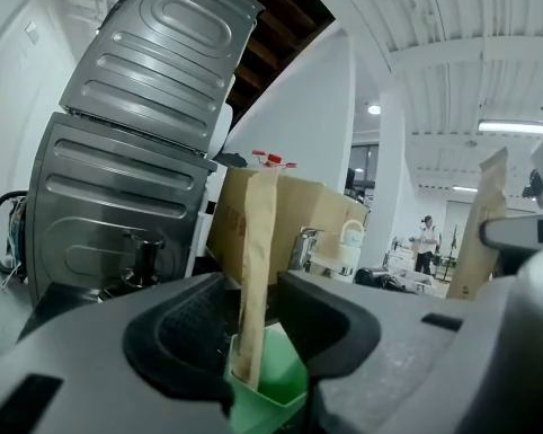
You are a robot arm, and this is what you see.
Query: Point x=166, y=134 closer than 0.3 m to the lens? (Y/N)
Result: N.
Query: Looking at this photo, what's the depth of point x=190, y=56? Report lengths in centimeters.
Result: 36
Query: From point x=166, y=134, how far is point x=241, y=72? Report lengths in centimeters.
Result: 148
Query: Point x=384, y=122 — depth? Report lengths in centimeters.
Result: 154
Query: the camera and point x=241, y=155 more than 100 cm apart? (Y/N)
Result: Y.
